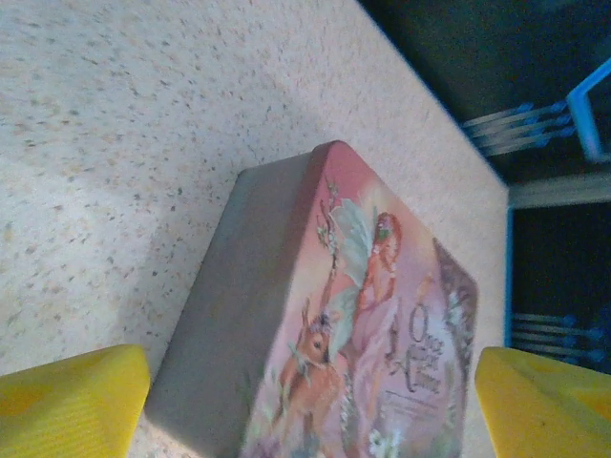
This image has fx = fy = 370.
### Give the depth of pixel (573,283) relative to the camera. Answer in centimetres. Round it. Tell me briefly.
69 centimeters.

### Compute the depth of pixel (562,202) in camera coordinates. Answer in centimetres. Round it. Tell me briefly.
Roughly 73 centimeters.

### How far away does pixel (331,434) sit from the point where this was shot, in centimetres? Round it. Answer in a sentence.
It's 19 centimeters away.

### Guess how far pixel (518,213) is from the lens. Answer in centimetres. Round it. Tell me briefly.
Roughly 79 centimeters from the viewpoint.

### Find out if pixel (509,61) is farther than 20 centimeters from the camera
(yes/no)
Yes.

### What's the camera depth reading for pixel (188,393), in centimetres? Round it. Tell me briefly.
Roughly 18 centimeters.

